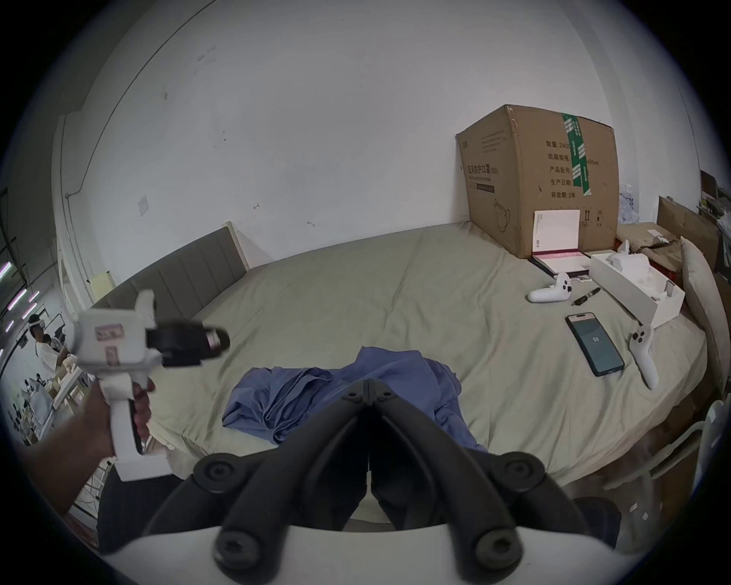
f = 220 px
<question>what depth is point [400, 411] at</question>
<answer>roughly 8 centimeters</answer>
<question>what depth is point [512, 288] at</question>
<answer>roughly 47 centimeters</answer>
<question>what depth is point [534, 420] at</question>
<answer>roughly 20 centimeters</answer>
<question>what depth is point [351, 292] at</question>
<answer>roughly 66 centimeters</answer>
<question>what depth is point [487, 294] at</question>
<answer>roughly 48 centimeters</answer>
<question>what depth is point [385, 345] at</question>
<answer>roughly 42 centimeters</answer>
